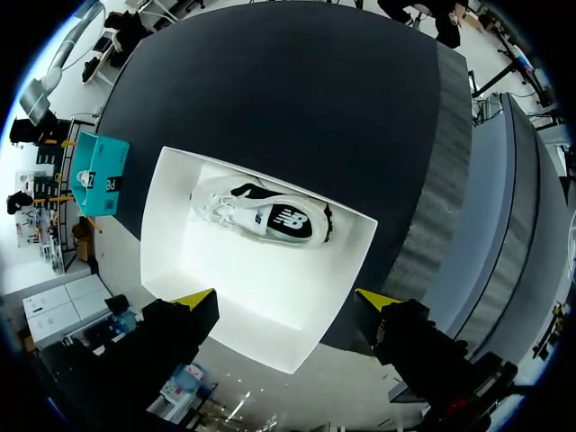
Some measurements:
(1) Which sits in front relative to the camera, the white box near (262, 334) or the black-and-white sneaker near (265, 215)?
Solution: The black-and-white sneaker is closer to the camera.
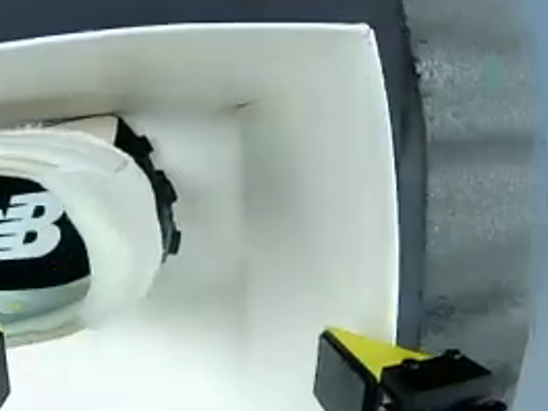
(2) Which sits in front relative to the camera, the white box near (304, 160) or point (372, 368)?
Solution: Point (372, 368) is closer to the camera.
